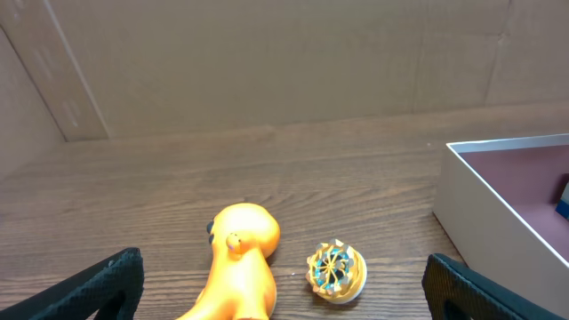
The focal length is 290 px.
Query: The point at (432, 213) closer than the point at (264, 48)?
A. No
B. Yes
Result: B
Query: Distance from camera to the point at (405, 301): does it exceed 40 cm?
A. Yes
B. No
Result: B
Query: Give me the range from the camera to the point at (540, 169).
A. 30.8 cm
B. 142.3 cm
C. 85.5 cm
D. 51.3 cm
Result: A
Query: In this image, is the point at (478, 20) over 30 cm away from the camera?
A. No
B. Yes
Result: B
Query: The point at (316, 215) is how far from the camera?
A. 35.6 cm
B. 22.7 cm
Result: A
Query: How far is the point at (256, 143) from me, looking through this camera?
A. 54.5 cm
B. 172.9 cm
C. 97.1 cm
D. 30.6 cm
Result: A
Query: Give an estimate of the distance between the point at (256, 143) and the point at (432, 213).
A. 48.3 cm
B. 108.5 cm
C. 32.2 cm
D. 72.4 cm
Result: C
